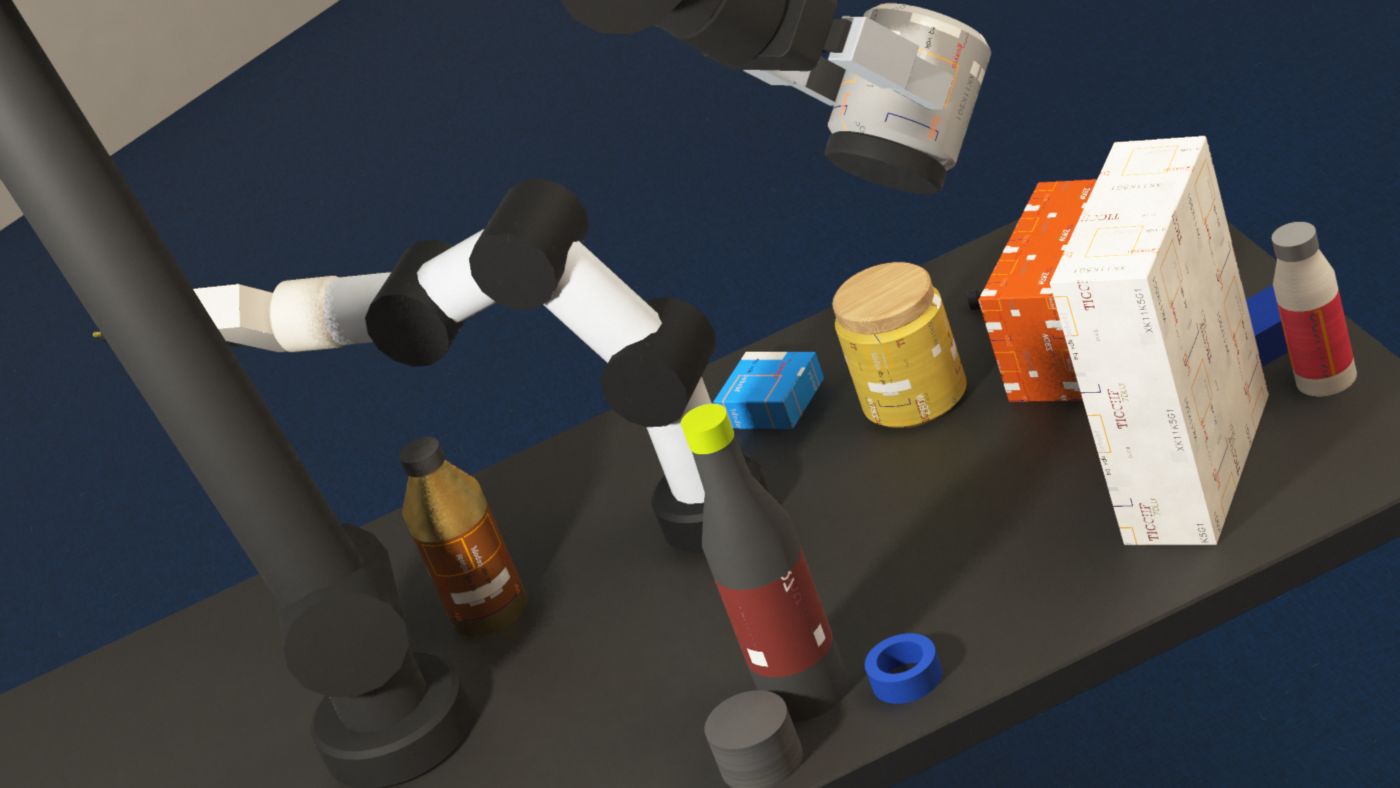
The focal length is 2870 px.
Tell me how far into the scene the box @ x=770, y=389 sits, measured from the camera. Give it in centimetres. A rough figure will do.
about 219 centimetres
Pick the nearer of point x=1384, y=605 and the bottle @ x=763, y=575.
the bottle @ x=763, y=575
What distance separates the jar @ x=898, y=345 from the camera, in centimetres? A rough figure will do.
about 209 centimetres
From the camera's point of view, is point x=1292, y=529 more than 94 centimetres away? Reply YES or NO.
YES
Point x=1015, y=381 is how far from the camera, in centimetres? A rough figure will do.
about 211 centimetres
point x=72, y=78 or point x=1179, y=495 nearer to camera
point x=1179, y=495
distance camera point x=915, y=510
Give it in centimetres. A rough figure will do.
about 205 centimetres
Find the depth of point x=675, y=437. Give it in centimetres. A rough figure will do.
about 205 centimetres
